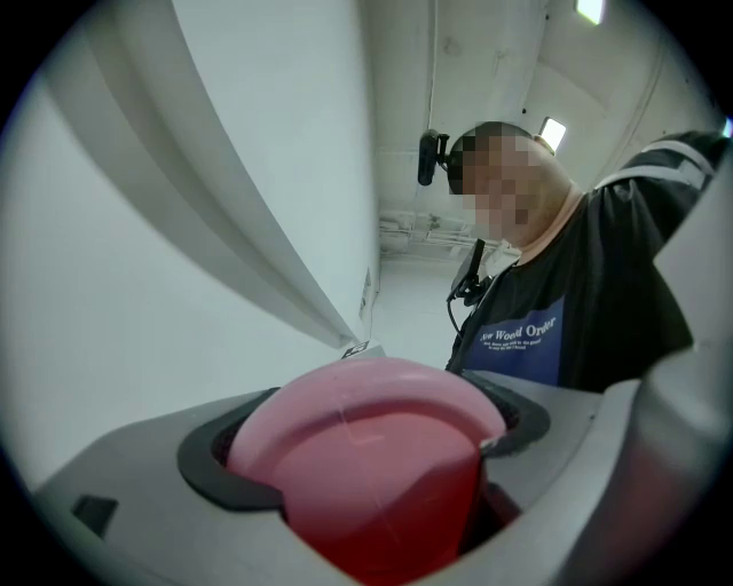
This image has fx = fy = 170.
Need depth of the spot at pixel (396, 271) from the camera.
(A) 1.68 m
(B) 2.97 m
B
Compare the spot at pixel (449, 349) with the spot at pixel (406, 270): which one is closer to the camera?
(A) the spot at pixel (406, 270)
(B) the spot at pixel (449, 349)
B
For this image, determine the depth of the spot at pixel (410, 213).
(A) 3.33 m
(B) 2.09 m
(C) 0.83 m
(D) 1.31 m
B
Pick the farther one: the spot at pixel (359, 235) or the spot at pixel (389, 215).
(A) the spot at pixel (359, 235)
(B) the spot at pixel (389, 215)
B
